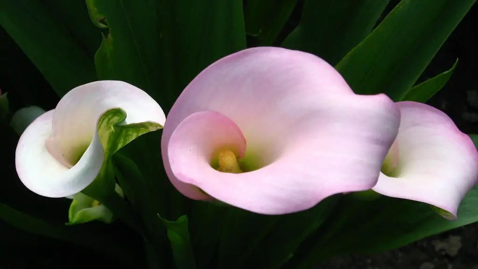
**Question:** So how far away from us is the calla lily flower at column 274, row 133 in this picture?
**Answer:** Approximately 0.247 meters.

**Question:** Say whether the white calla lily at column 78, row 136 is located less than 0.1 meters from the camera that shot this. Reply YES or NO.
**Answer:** NO.

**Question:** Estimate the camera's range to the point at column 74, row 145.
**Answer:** Approximately 0.270 meters.

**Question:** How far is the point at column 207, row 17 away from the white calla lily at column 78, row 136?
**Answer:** Approximately 0.109 meters.

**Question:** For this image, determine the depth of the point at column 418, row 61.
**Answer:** Approximately 0.349 meters.

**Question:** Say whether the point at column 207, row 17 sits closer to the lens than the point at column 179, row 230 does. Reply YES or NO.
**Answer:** NO.

